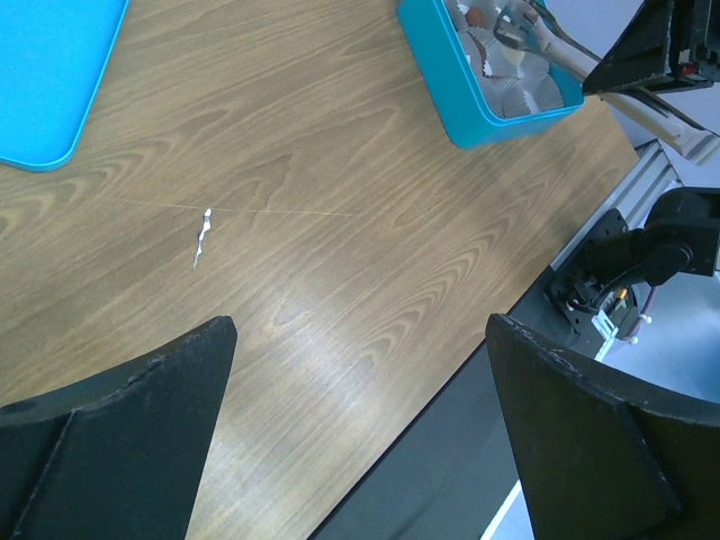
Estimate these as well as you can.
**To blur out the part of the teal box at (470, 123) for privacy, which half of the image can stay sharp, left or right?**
Left.

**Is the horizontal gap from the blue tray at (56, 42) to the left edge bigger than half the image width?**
No.

